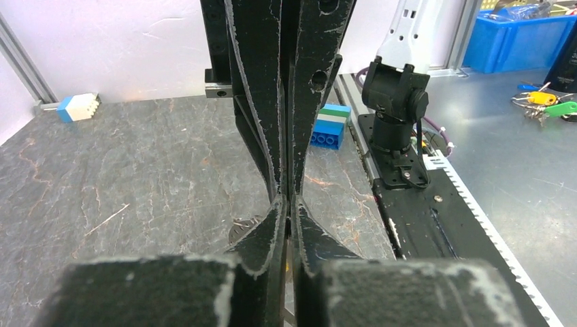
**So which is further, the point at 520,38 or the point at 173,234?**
point at 520,38

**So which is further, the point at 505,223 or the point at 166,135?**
point at 166,135

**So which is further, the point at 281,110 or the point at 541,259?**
point at 541,259

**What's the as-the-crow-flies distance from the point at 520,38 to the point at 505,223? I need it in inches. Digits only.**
20.0

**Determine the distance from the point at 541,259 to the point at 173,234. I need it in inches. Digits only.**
17.9

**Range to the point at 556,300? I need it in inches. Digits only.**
11.9

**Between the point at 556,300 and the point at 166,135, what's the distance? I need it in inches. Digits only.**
24.6

